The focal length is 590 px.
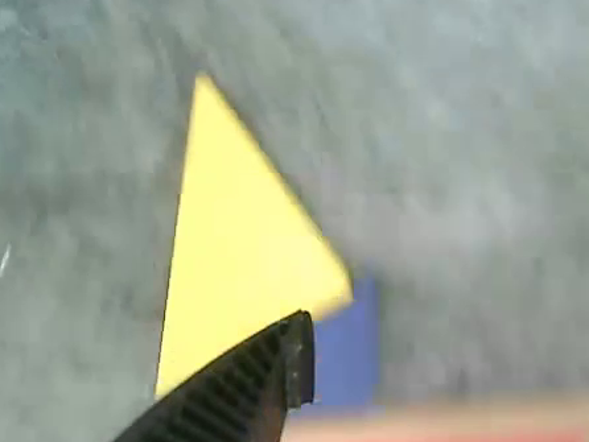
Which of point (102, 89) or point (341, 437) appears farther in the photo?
point (341, 437)

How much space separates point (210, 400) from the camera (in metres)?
0.097

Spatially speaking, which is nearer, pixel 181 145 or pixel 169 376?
pixel 181 145

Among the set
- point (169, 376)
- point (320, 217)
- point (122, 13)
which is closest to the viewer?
point (122, 13)

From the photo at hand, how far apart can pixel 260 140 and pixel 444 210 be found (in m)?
0.054

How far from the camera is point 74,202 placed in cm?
16.9

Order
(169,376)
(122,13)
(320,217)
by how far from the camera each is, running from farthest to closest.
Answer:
(169,376), (320,217), (122,13)

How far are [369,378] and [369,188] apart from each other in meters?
0.064

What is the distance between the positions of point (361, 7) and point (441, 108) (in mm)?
32

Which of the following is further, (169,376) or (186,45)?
(169,376)

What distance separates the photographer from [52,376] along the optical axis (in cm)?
19.4

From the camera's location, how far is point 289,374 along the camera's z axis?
0.368 feet

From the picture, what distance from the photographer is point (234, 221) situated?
0.545ft

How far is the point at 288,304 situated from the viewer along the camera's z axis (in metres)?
0.175

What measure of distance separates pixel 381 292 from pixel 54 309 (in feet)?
0.316

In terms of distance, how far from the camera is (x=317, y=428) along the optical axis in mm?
192

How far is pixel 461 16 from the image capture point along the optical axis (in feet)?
0.462

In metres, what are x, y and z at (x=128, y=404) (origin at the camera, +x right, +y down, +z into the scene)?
(-0.053, 0.059, 0.197)

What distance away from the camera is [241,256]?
6.70 inches

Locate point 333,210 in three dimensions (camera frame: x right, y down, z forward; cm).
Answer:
(1.1, -0.3, 16.4)

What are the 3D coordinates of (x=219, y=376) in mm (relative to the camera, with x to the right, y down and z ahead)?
(-13, 26, 102)

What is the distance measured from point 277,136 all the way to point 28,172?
0.066 metres
